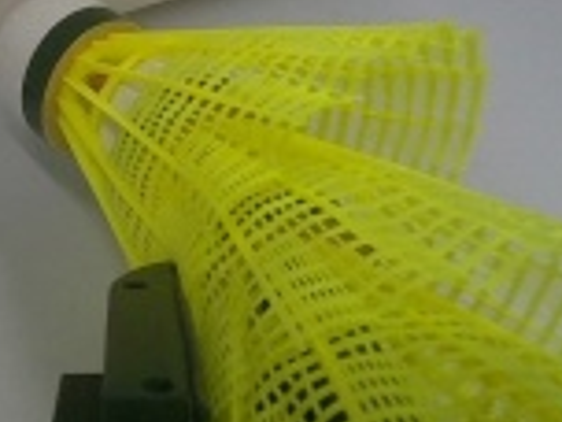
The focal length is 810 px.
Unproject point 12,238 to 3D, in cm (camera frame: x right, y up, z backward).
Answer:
(-5.1, -0.5, -14.9)

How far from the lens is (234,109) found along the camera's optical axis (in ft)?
0.351

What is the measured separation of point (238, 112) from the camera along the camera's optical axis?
107 mm

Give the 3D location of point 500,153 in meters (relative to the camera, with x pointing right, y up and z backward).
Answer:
(0.052, 0.013, -0.209)

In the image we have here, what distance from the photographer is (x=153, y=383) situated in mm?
74

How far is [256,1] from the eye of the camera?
0.220m

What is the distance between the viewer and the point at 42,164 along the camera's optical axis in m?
0.163

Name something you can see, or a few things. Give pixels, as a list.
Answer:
- shuttlecock [334, 264]

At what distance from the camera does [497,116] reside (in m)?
0.218

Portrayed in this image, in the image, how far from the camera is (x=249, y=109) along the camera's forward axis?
0.107 metres

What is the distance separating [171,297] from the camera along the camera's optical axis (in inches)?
3.44
